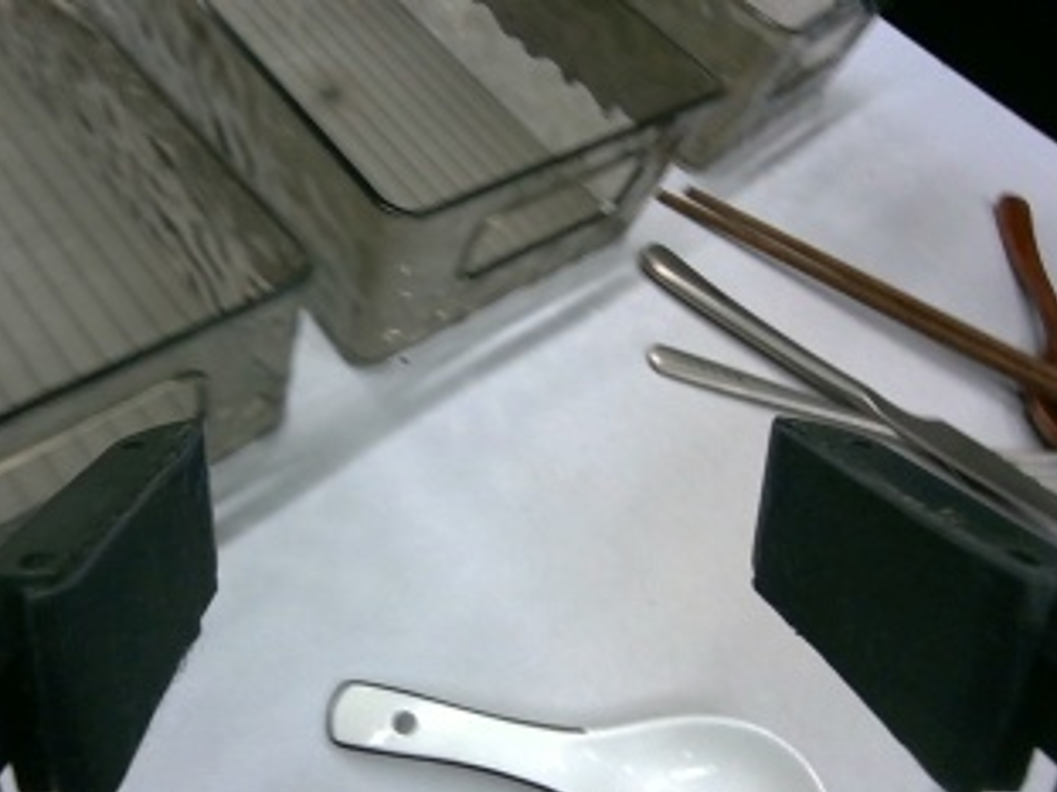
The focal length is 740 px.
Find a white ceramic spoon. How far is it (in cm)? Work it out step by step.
Pixel: (593, 766)
Endpoints: (328, 732), (822, 782)
Size in the image = √((822 - 328)² + (782 - 732)²) = 497 px
Real size ≈ 13.5 cm
Distance from the camera = focal length × real size / size in the image = 740 × 13.5 / 497 = 20.1 cm
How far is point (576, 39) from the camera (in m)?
0.305
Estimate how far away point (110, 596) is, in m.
0.071
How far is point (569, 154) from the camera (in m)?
0.223
